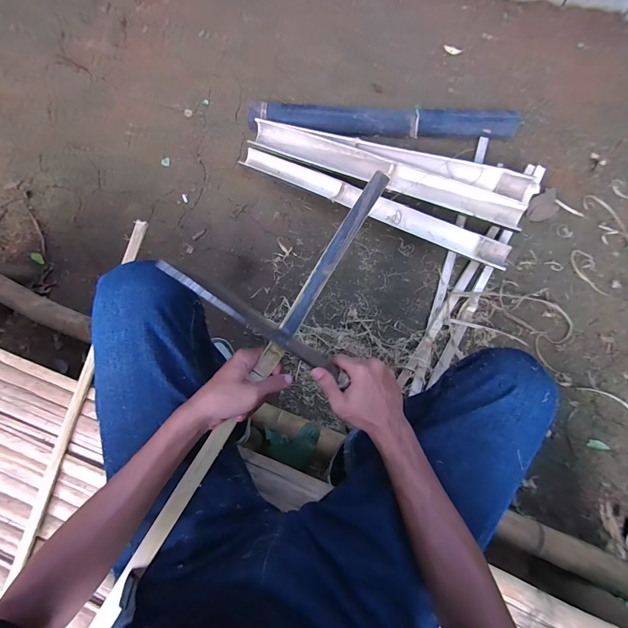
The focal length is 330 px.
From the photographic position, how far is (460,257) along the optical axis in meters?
1.049

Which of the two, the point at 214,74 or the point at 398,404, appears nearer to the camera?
the point at 398,404

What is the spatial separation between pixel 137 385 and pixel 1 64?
1528mm

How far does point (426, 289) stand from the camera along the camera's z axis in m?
1.040

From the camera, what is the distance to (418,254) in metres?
1.066

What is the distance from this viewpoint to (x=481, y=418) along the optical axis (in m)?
0.394

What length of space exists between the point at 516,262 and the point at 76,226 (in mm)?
1440

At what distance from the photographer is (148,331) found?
37.9 cm

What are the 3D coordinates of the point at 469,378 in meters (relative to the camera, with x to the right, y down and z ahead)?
(0.198, 0.082, 0.425)

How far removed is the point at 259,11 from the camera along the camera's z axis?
1.300 m

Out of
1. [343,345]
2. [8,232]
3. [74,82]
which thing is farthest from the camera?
[74,82]

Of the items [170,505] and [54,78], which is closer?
[170,505]

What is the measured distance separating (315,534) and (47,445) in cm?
45.7

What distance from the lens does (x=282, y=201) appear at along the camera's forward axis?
1.129m

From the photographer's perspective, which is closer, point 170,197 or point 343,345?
point 343,345

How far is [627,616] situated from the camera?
651 mm

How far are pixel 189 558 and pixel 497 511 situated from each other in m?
0.364

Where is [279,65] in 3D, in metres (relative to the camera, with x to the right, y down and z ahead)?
(-0.129, -0.941, 1.267)

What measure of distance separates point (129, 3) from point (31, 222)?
3.217 ft

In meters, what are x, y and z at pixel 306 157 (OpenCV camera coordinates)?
(-0.024, -0.527, 1.128)

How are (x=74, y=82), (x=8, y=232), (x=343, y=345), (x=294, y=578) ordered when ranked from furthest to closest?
1. (x=74, y=82)
2. (x=8, y=232)
3. (x=343, y=345)
4. (x=294, y=578)

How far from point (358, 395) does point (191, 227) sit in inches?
36.44

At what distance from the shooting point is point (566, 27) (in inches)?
49.79
